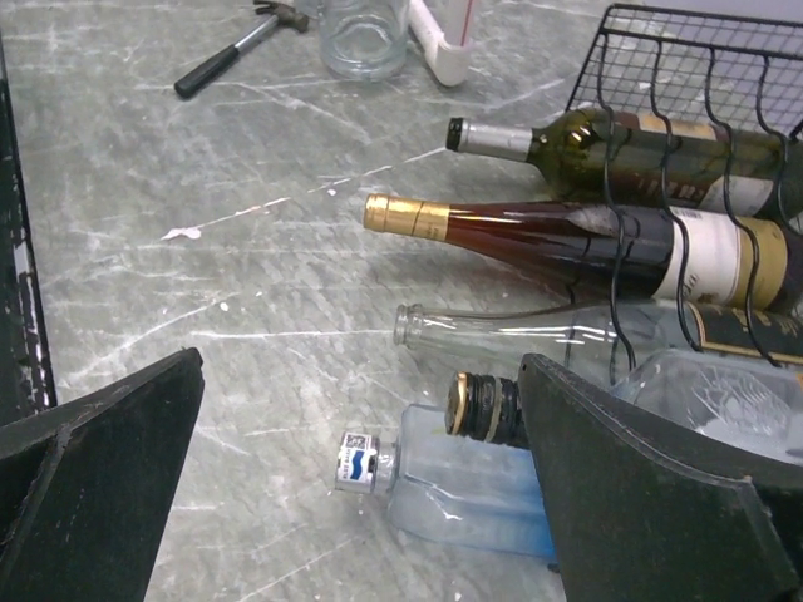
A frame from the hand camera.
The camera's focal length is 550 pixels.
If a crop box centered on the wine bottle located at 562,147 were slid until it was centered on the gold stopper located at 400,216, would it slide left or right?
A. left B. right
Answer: A
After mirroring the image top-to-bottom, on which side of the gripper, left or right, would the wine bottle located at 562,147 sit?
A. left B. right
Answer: B
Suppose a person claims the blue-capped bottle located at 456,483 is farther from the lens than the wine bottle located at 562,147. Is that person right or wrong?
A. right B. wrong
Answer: B
